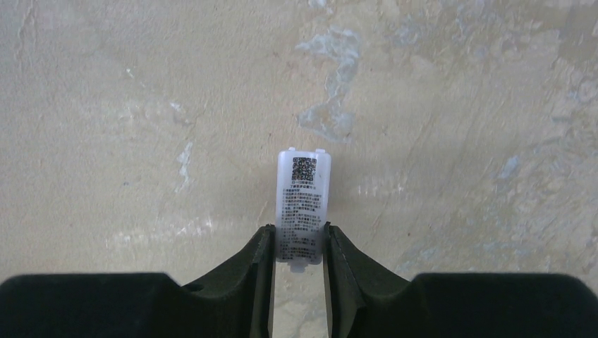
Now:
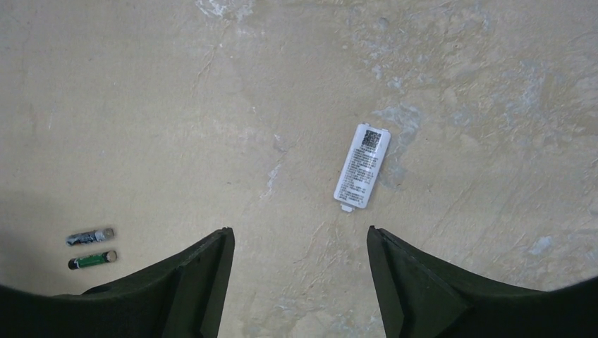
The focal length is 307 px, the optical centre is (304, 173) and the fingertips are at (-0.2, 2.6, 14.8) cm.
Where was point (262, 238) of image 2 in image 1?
[194, 241]
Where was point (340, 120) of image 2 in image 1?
[256, 65]
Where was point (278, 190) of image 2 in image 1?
[198, 177]
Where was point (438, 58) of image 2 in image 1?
out of view
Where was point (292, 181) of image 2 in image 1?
[212, 161]
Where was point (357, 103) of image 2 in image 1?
[274, 37]
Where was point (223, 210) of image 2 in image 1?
[130, 220]
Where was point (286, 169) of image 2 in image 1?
[200, 147]
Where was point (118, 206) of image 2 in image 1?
out of view
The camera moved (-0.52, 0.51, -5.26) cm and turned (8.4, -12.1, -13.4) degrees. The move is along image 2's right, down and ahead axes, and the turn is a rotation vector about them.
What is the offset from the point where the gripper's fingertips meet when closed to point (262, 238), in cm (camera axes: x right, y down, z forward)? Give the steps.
In image 1: (194, 241)
Lens distortion: small
Without the rotation = (194, 241) rotated by (-8.4, 12.1, 13.4) degrees = (242, 265)
Disparity in y = 265 - 238 = 27 px
Pixels from centre = 265 - 173 = 92 px
Depth = (focal length * move down - pixels from centre * move ahead) / disparity = (307 * 0.51 - 92 * (-5.26)) / 27 = (156.57 - (-483.92)) / 27 = 640.49 / 27 = 23.7 cm
Right of the camera = (x - centre x) * depth / focal length = (262 - 304) * 23.7 / 307 = -3.2 cm
Down from the camera = (y - centre y) * depth / focal length = (238 - 173) * 23.7 / 307 = 5.0 cm
Offset = (right, down, depth) - fingertips = (-3.2, 5.0, 23.7) - (-0.2, 2.6, 14.8) = (-3.0, 2.4, 8.9) cm
Would closing now pinch that exact spot? no
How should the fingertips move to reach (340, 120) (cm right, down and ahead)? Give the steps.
In image 1: (256, 65)
Lens distortion: small
Without the rotation = (256, 65) rotated by (-8.4, 12.1, 13.4) degrees = (341, 113)
Disparity in y = 113 - 120 = -7 px, too small to triangulate
Depth ~ 21.7 cm
Right of the camera = (x - centre x) * depth / focal length = (340 - 304) * 21.7 / 307 = 2.5 cm
Down from the camera = (y - centre y) * depth / focal length = (120 - 173) * 21.7 / 307 = -3.7 cm
Offset = (right, down, depth) - fingertips = (2.5, -3.7, 21.7) - (-0.2, 2.6, 14.8) = (2.7, -6.3, 6.9) cm
Would closing now pinch that exact spot? no
